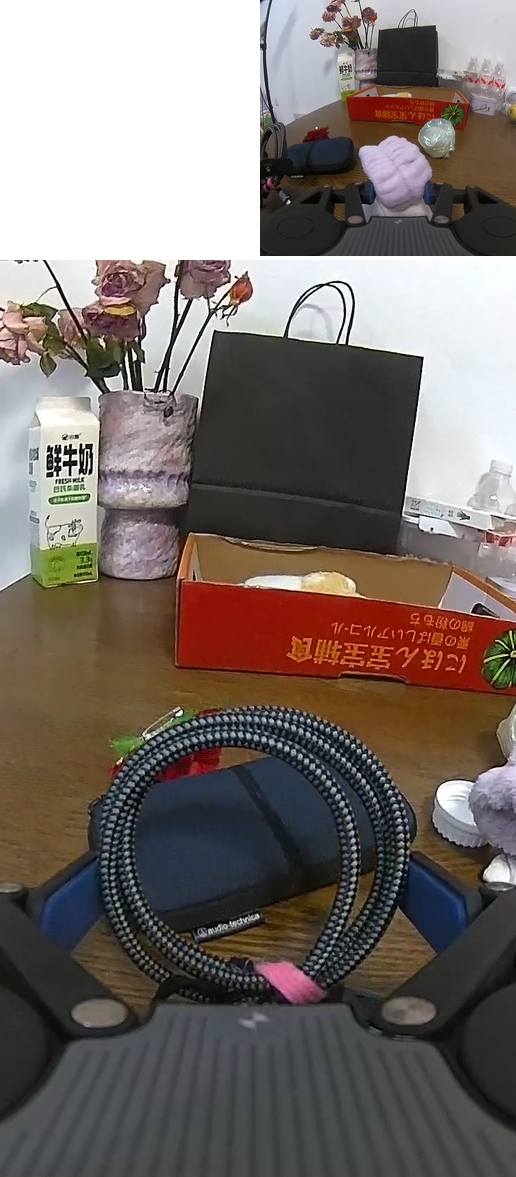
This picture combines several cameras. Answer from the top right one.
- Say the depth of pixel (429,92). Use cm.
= 54.2
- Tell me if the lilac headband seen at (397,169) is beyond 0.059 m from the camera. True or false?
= true
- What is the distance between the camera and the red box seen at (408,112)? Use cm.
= 36.6
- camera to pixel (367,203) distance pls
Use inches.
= 3.5
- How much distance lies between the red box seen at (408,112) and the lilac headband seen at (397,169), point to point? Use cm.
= 26.7
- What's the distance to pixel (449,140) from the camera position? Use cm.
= 21.1
